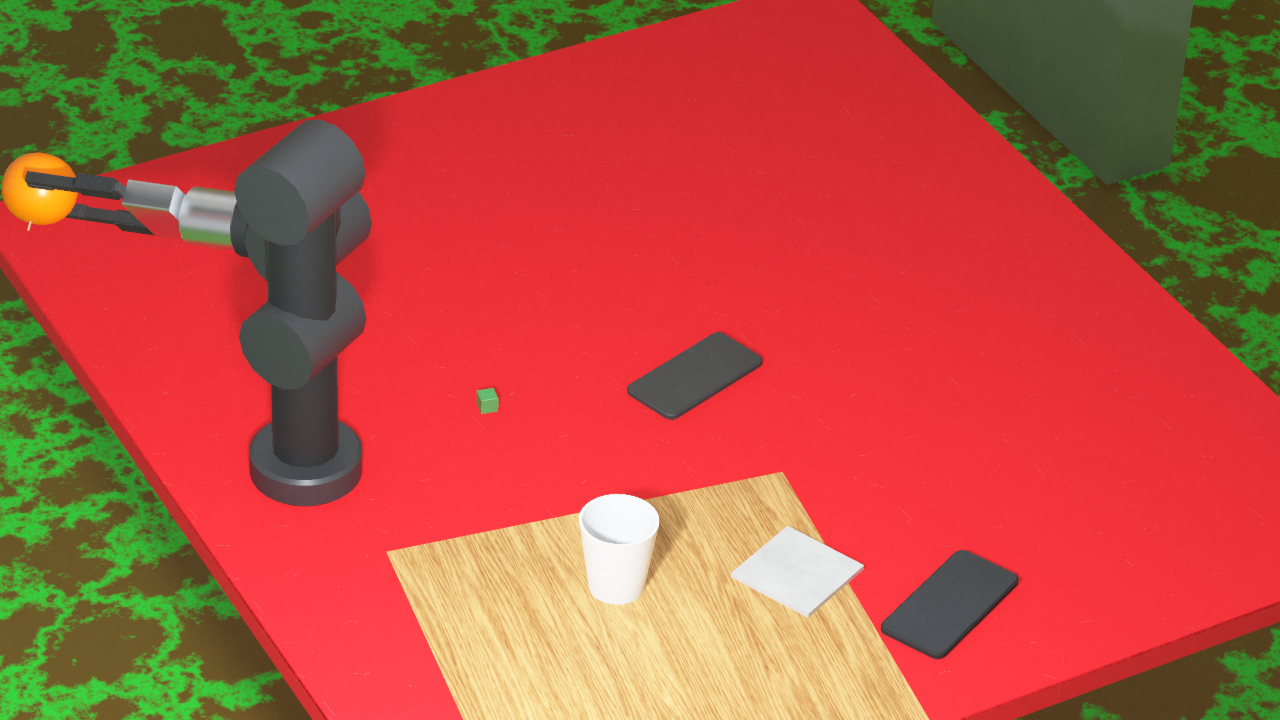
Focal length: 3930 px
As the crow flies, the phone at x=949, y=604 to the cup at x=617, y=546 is 0.34 meters.
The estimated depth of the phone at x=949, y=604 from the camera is 3.91 meters.
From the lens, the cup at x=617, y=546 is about 3.85 meters away.
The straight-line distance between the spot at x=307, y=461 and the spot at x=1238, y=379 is 1.01 meters.
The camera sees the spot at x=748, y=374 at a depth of 4.21 meters.
